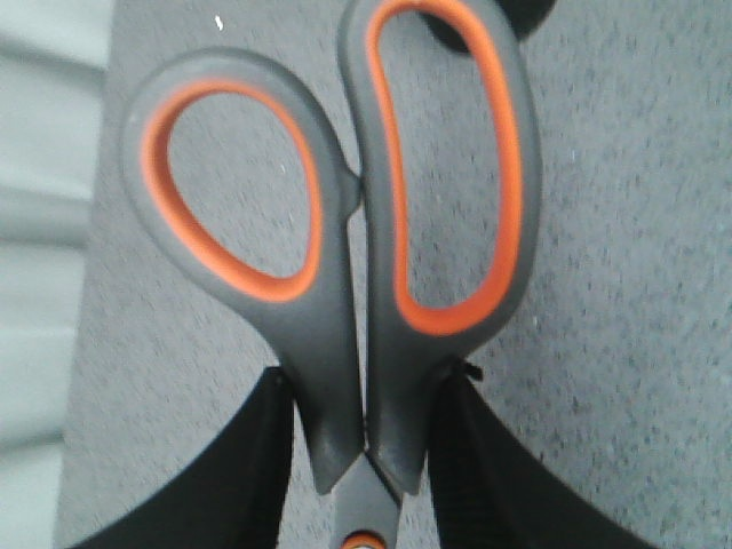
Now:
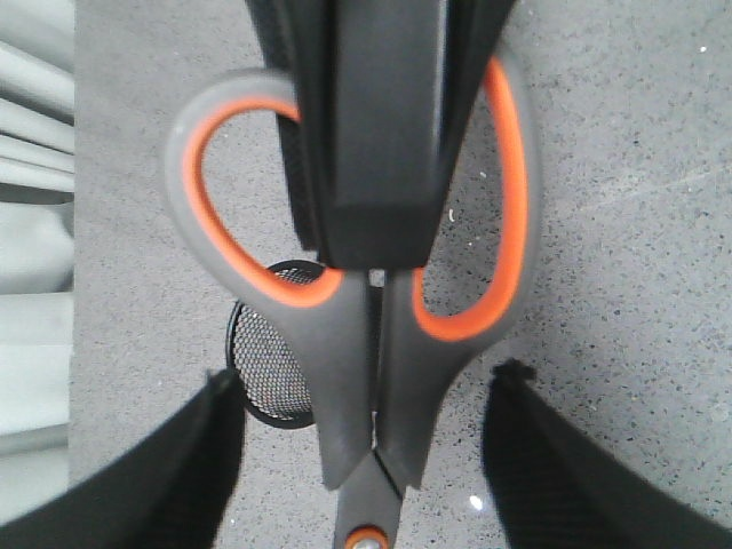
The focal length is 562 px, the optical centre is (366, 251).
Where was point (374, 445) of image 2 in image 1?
moved
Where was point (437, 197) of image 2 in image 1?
moved
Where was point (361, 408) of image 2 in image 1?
moved
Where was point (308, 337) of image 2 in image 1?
moved
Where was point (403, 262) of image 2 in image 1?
moved
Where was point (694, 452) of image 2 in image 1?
out of view
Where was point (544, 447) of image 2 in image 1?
on the gripper
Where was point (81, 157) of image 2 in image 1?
out of view
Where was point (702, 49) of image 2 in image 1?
out of view
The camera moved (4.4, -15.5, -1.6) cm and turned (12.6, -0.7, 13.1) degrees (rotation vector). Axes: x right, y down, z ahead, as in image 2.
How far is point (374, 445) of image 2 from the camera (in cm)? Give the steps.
In image 1: it moved, so can't triangulate
Depth by eye: about 13.6 cm
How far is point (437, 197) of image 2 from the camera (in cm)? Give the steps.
In image 1: it moved, so can't triangulate
Depth by eye: about 11.1 cm
